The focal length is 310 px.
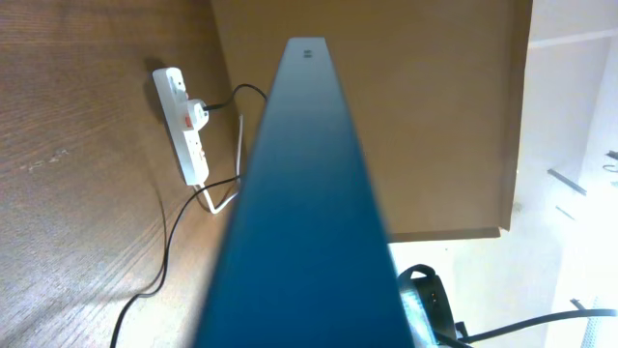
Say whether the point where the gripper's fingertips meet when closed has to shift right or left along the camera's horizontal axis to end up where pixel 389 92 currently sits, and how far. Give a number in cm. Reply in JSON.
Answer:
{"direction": "right", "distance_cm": 22.2}

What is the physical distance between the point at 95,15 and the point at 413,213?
919mm

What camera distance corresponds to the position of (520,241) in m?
2.98

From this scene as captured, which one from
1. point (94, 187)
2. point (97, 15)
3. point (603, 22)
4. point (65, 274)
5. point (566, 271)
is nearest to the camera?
point (65, 274)

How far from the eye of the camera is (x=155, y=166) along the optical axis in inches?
19.07

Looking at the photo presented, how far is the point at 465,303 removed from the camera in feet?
10.91

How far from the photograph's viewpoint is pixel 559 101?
8.000 ft

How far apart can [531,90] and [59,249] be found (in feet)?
9.81

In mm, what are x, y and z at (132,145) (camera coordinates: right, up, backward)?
(-247, 41, -435)

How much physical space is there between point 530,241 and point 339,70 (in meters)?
3.07

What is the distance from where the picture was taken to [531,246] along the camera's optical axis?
2985mm

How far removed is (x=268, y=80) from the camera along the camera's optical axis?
88.6cm

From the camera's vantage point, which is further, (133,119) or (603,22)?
(603,22)

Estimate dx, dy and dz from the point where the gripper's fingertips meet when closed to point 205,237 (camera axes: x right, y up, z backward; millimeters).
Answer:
(-206, -90, -524)

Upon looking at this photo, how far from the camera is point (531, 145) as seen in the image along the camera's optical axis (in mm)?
2598

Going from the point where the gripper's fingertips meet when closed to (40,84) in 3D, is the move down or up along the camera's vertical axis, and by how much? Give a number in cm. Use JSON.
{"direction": "up", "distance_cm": 12.2}

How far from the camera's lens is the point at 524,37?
780mm

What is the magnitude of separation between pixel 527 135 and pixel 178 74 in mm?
2879

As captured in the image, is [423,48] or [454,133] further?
[454,133]

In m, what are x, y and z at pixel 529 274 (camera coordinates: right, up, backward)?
(2.201, -0.994, -3.105)

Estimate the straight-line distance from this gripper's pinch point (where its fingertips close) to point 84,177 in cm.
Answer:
35.3

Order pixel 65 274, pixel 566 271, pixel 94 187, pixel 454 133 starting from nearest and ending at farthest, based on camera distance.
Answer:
pixel 65 274 < pixel 94 187 < pixel 454 133 < pixel 566 271

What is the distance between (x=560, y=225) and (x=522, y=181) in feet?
2.02

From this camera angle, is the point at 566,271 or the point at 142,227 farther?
the point at 566,271

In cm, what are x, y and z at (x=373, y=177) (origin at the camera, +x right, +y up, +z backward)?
(19.5, -0.8, -96.4)

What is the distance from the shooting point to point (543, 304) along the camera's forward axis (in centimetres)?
321.5

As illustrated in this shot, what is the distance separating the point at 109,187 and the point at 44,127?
99 mm
